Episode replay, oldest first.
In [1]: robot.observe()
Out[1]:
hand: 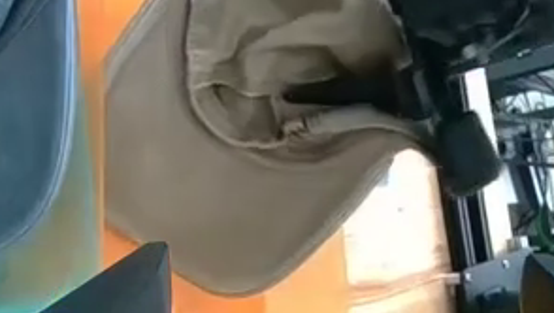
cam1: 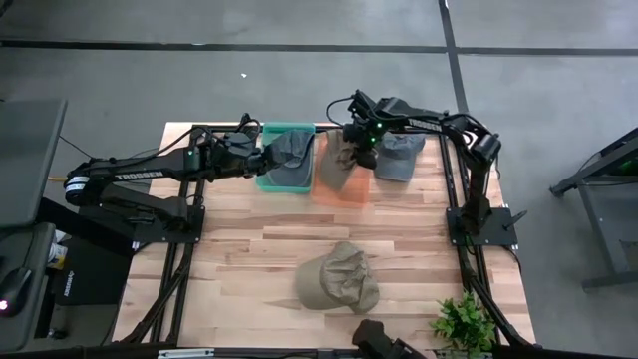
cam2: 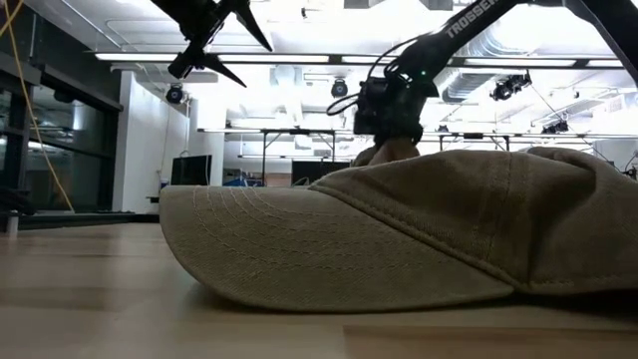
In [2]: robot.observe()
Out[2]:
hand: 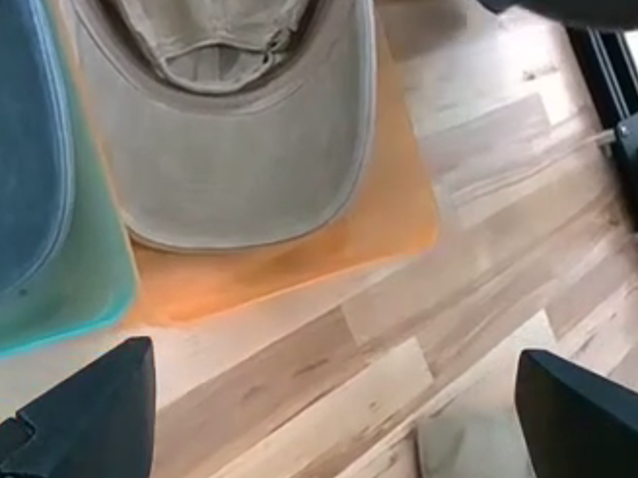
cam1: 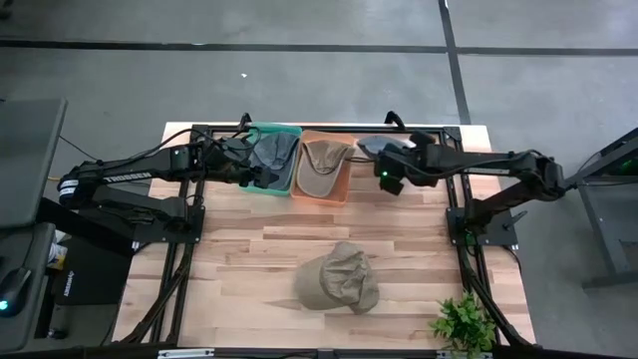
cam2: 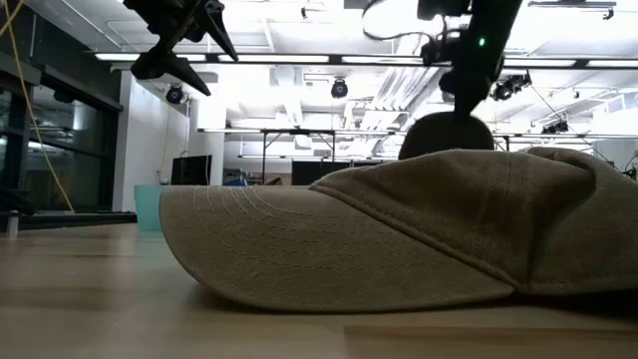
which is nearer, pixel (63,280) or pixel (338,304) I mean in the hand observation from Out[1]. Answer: Pixel (63,280) sits closer.
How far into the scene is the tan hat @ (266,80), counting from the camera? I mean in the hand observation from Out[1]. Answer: That's 33.9 centimeters.
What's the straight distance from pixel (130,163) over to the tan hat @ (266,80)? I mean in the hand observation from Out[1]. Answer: About 9.1 centimeters apart.
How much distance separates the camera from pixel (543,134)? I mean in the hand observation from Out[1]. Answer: Depth: 247.2 centimeters.
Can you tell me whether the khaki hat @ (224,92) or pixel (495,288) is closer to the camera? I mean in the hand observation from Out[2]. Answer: The khaki hat @ (224,92).
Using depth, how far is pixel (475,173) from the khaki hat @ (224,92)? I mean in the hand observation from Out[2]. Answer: About 24.7 centimeters apart.
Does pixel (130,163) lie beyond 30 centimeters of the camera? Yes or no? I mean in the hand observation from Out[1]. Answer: yes
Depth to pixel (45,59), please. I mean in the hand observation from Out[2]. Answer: Approximately 25.3 centimeters.
